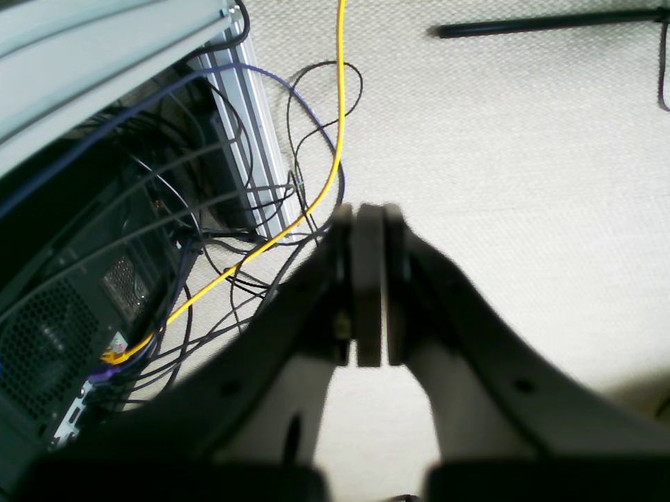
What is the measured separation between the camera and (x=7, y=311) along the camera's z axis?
0.39 metres

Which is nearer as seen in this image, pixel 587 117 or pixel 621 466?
pixel 621 466

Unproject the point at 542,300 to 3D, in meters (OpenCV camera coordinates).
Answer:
(0.504, 0.121, 0.875)

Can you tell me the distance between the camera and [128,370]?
1.752 feet

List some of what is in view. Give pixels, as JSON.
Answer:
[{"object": "yellow cable", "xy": [340, 119]}]

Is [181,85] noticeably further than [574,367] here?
No

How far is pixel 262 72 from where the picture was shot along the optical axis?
1.854 ft

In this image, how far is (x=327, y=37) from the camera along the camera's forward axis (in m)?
0.55

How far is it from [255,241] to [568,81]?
0.60m

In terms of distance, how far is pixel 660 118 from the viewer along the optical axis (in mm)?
596

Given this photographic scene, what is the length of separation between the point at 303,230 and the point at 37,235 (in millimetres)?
396

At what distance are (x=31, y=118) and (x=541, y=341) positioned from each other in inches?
42.73

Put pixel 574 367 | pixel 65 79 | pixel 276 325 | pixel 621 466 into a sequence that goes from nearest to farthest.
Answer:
pixel 621 466 → pixel 276 325 → pixel 65 79 → pixel 574 367

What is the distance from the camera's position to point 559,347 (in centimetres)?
99.0

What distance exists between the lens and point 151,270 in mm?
615

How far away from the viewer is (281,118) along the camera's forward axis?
623 millimetres

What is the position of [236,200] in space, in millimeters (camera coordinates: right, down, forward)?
(-165, -87, 684)

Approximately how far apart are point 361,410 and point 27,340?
0.95 metres
